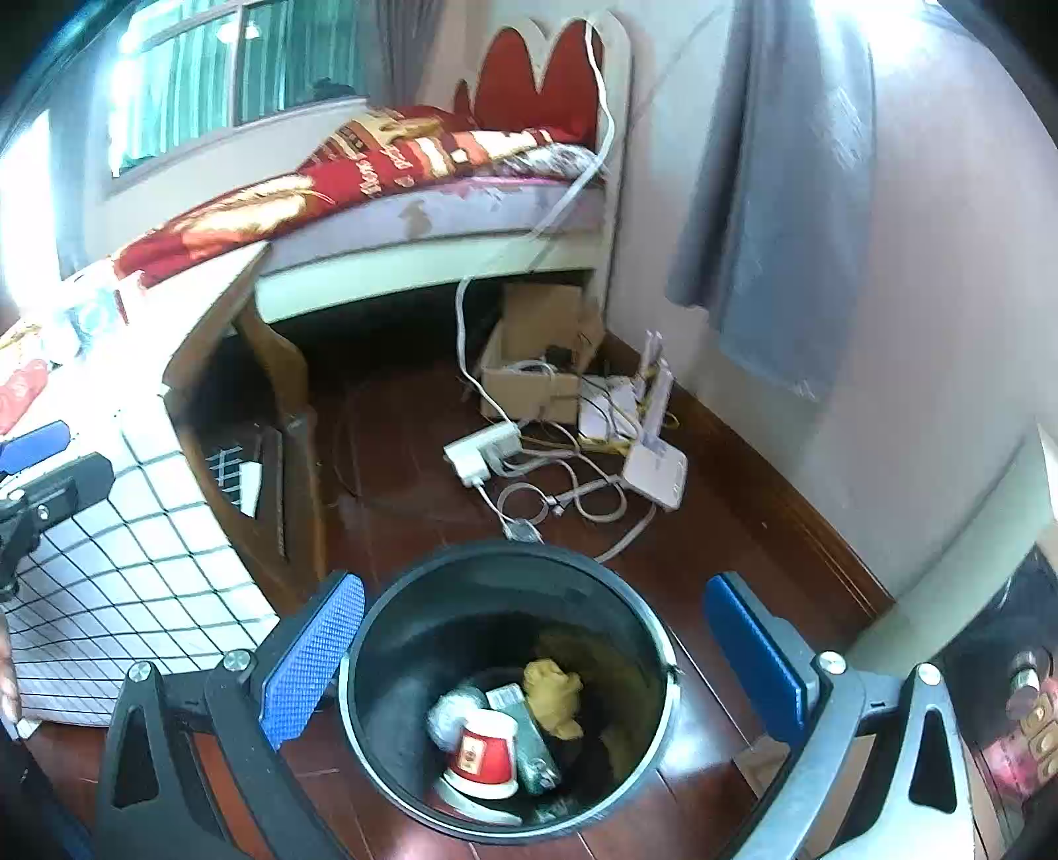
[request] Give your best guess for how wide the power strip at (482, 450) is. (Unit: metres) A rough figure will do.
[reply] 0.08 m.
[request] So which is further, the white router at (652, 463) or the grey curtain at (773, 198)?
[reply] The white router.
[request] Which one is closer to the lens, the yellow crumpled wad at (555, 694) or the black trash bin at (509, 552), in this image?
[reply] The black trash bin.
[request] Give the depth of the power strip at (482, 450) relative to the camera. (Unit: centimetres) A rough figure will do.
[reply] 71 cm.
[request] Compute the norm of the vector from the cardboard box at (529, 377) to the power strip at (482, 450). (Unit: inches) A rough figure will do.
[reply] 7 in.
